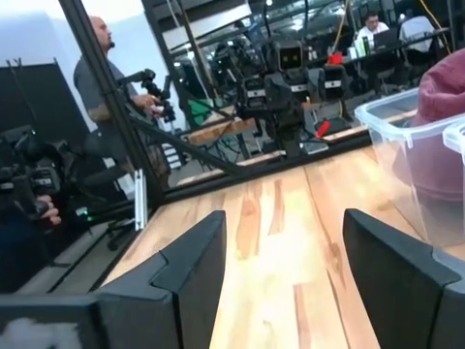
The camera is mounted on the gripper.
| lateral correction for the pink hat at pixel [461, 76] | right |
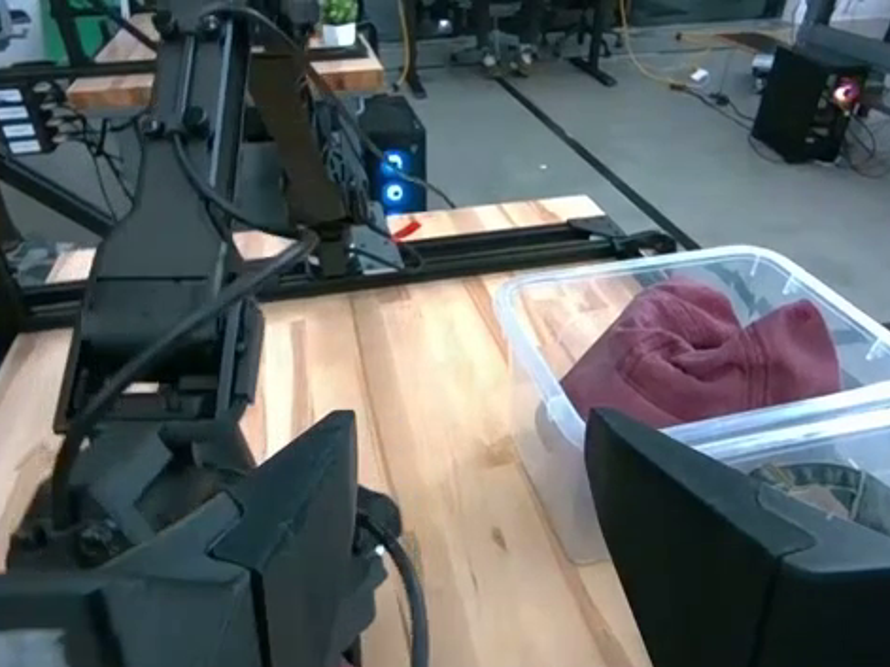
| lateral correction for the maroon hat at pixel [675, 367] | right |
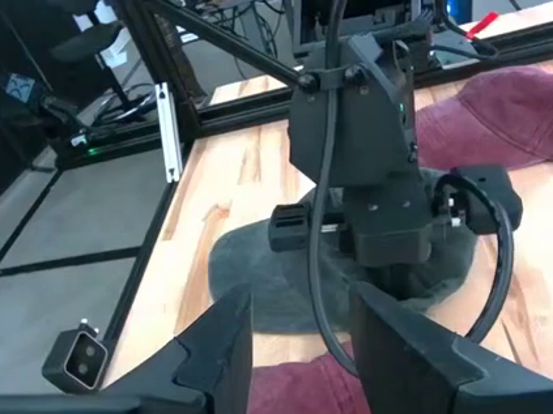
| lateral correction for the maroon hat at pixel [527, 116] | right |
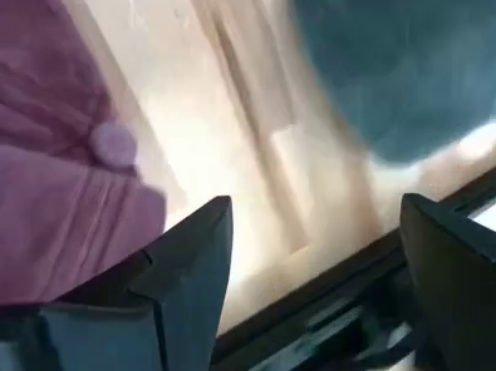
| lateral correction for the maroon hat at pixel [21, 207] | left |
